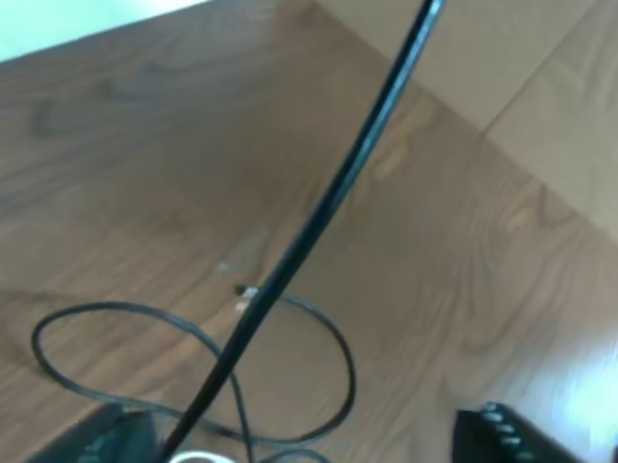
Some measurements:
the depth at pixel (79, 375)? About 40.4 cm
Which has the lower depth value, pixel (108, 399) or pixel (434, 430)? Pixel (108, 399)
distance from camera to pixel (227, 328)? About 48.2 cm
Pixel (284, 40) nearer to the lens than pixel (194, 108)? No
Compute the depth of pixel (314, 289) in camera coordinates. About 55.1 cm
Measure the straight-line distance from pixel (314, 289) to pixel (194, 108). About 25.1 cm
